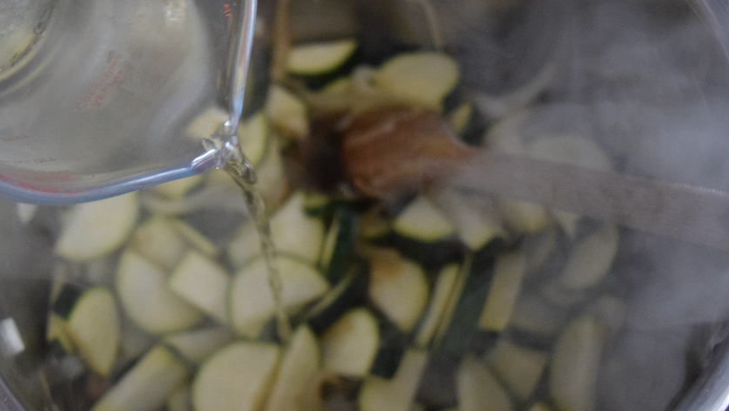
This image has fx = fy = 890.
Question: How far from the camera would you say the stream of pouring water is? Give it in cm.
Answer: roughly 29.5 centimetres

